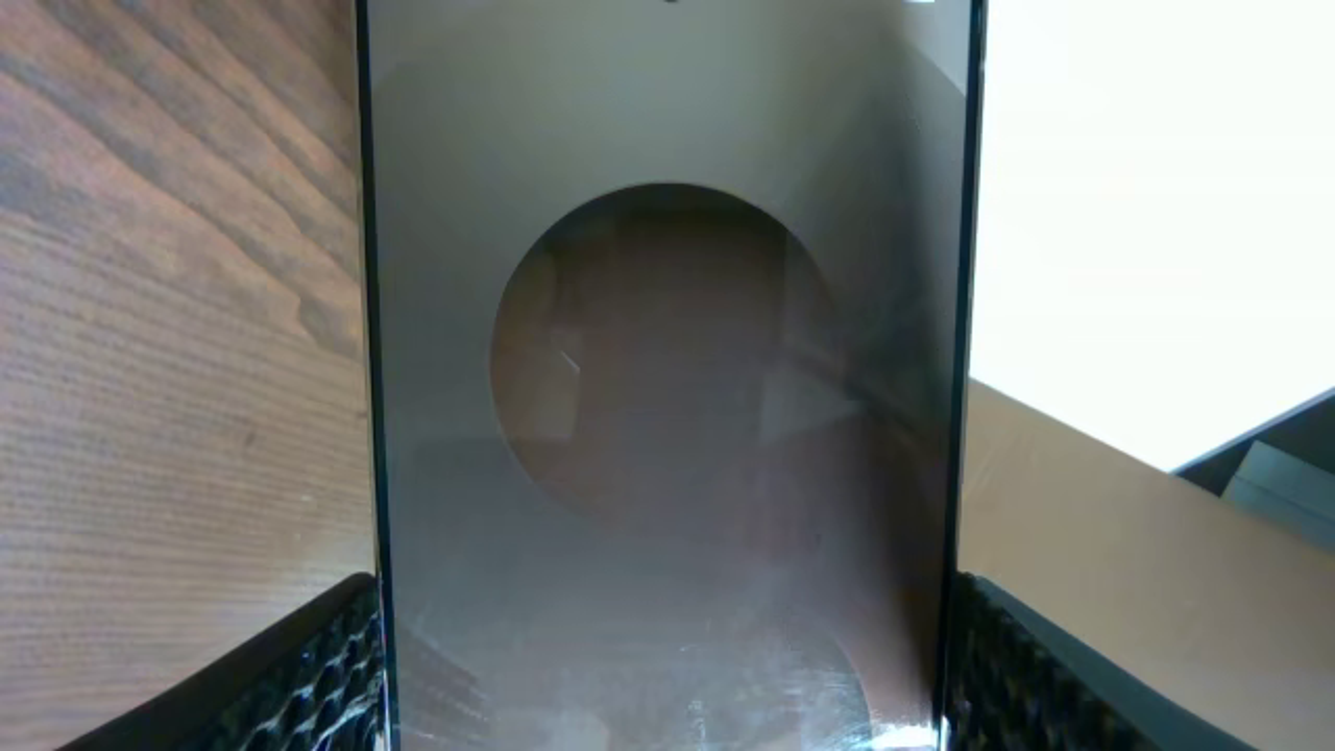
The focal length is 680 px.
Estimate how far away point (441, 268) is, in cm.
8.3
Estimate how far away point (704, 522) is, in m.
0.091
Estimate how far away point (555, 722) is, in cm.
9.3
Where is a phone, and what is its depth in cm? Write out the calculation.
Pixel: (670, 174)
Endpoints: (370, 375), (964, 375)
Apparent size = 964 - 370 = 594 px
Real size ≈ 7.7 cm
Depth = focal length * real size / apparent size = 680 * 7.7 / 594 = 8.8 cm
